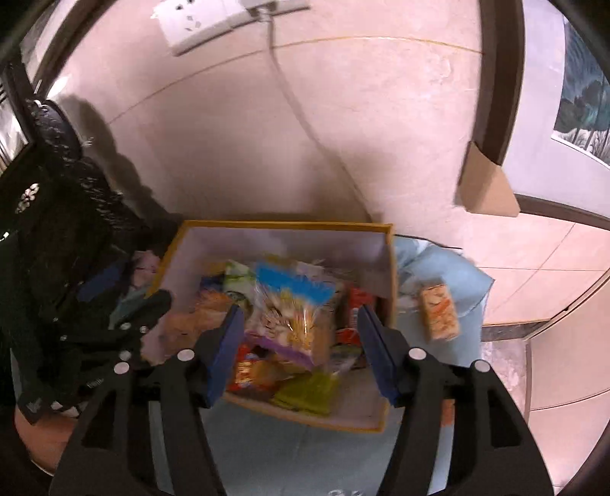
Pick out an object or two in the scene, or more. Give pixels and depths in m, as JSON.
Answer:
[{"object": "pale blue cloth", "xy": [450, 275], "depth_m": 0.313}]

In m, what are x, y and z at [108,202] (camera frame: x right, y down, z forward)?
(-0.354, -0.087, 0.316)

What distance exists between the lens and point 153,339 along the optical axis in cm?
27.8

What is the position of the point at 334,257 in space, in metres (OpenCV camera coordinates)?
(0.047, 0.011, 0.334)

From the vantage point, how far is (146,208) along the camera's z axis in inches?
17.73

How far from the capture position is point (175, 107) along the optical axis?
0.242 meters

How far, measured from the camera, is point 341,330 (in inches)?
11.31

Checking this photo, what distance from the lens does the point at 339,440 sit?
9.09 inches

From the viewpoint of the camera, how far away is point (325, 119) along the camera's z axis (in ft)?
0.778

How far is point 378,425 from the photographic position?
0.161 metres

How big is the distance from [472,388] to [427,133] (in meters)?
0.261

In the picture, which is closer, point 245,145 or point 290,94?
point 290,94

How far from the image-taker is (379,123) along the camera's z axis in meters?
0.225

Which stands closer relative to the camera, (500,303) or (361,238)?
(361,238)

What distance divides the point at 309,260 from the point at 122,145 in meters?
0.398

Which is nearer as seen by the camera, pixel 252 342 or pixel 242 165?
pixel 252 342

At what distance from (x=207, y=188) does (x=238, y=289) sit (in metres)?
0.182

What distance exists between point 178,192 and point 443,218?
462mm
